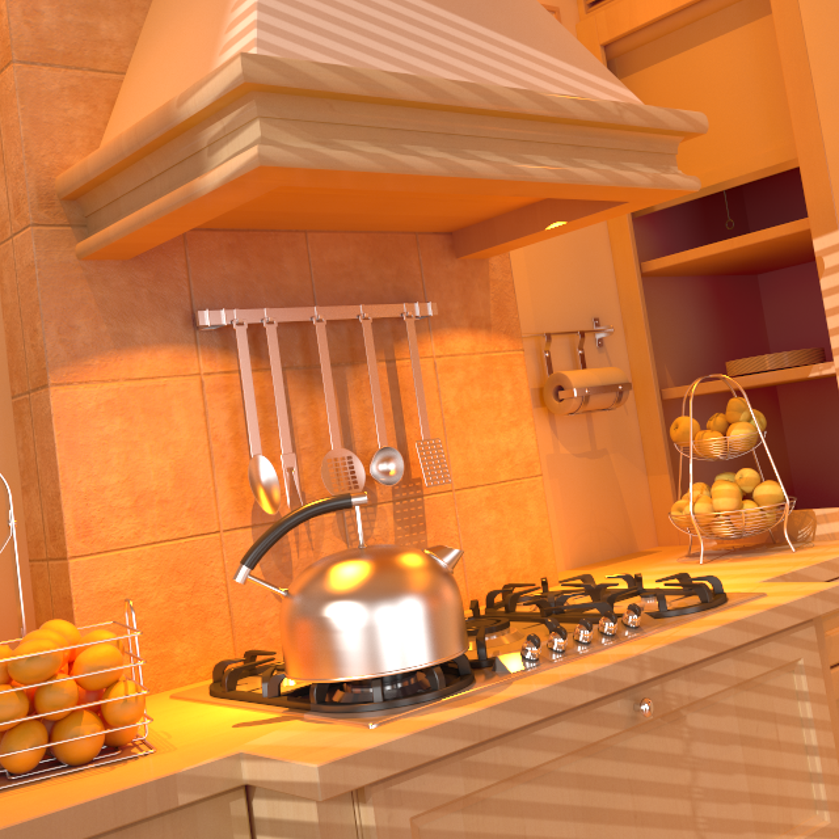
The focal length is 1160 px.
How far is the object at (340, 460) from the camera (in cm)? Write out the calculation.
Endpoints: (323, 320), (342, 494)
Physical span ≈ 30.0 cm
Span in pixels = √((342 - 323)² + (494 - 320)²) = 175 px
Distance from the camera = focal length · physical span / span in pixels = 1160 · 30.0 / 175 = 198.9 cm
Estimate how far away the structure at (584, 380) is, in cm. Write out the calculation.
Endpoints: (543, 382), (631, 383)
Physical span ≈ 19.6 cm
Span in pixels = √((631 - 543)² + (383 - 382)²) = 88 px
Distance from the camera = focal length · physical span / span in pixels = 1160 · 19.6 / 88 = 258.4 cm
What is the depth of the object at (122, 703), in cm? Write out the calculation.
Endpoints: (122, 678), (122, 726)
Physical span ≈ 5.7 cm
Span in pixels = 726 - 678 = 48 px
Distance from the camera = focal length · physical span / span in pixels = 1160 · 5.7 / 48 = 137.8 cm
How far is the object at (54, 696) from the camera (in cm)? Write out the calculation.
Endpoints: (36, 714), (77, 684)
Physical span ≈ 5.9 cm
Span in pixels = √((77 - 36)² + (714 - 684)²) = 51 px
Distance from the camera = focal length · physical span / span in pixels = 1160 · 5.9 / 51 = 134.2 cm
